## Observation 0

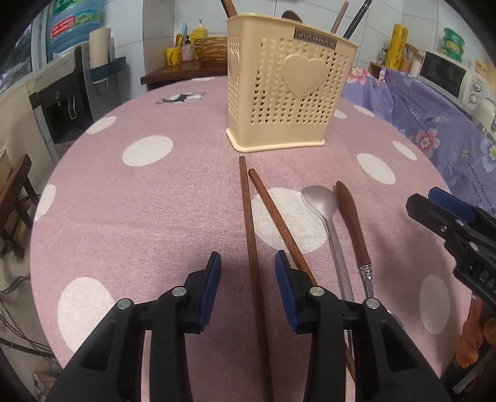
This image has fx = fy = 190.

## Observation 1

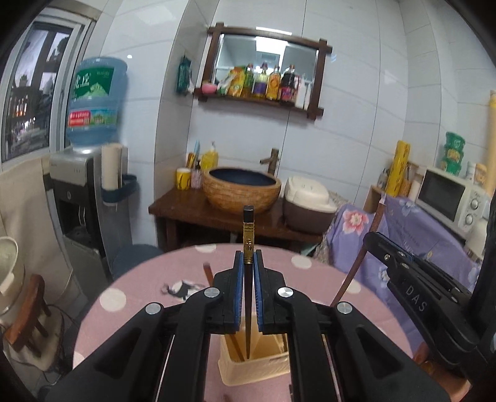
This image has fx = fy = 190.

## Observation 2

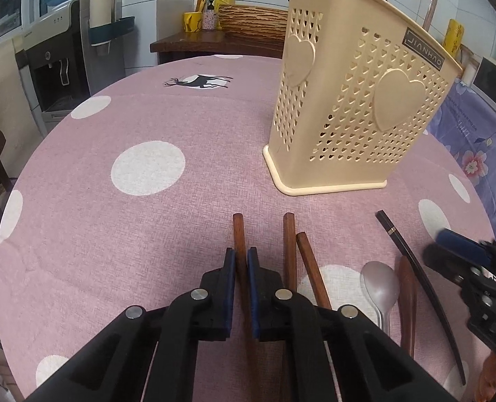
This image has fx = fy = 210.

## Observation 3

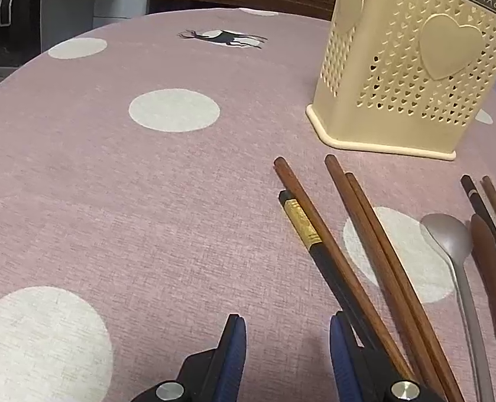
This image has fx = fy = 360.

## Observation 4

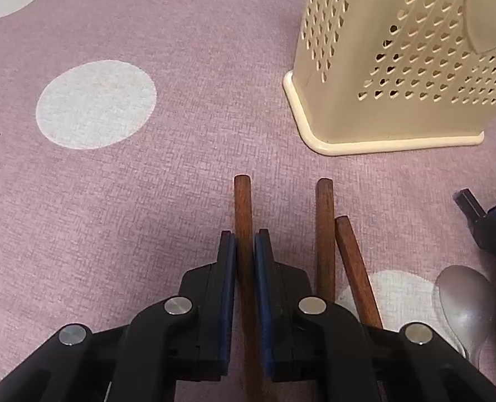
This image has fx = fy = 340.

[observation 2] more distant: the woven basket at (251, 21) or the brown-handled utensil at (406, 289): woven basket
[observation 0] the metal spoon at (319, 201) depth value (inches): 6.6
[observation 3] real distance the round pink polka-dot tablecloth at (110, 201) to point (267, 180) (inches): 3.6
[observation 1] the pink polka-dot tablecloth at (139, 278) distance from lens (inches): 15.8
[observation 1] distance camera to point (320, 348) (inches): 1.9
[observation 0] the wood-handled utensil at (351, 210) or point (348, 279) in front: point (348, 279)
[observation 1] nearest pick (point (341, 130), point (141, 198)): point (141, 198)
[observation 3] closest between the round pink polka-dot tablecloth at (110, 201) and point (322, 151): round pink polka-dot tablecloth at (110, 201)
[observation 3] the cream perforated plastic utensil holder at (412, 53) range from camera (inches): 8.2
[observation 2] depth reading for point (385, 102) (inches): 4.1
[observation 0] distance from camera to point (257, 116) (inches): 7.2
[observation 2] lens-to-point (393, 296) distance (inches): 4.7
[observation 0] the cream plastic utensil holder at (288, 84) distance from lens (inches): 6.2
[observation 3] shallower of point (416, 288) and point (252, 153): point (416, 288)
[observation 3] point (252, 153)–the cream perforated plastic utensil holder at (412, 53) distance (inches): 5.0
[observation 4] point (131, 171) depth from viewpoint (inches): 5.8
